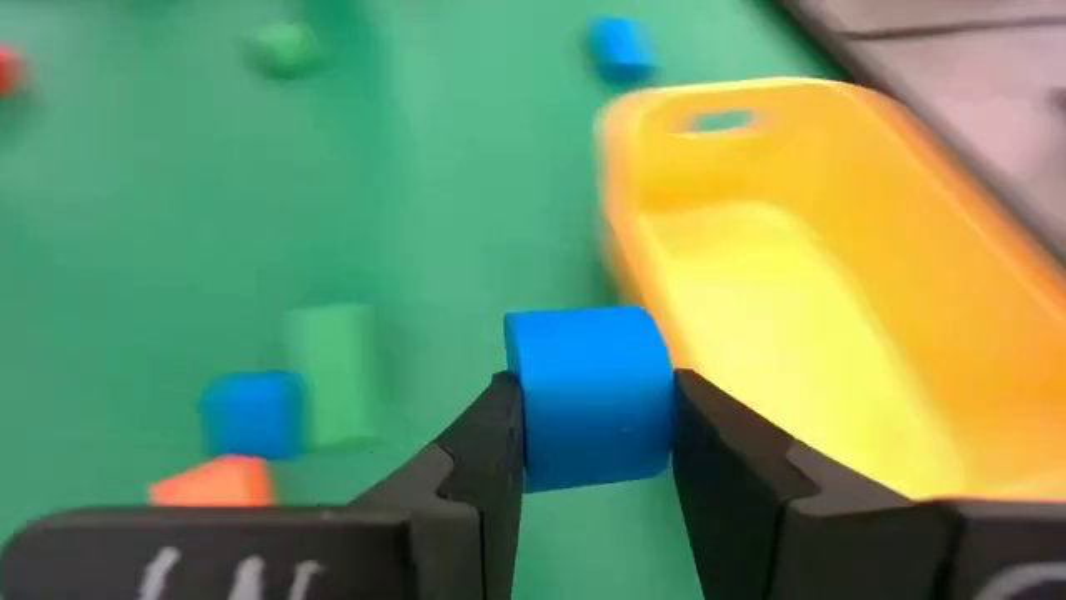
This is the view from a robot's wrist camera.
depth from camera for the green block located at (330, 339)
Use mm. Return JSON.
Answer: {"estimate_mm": 248}
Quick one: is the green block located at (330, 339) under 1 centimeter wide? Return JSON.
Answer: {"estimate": false}
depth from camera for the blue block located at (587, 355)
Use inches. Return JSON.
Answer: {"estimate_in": 3.9}
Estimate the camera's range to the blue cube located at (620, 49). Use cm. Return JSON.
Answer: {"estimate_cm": 37.3}
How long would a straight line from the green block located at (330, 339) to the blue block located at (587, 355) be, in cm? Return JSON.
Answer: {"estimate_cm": 18.2}
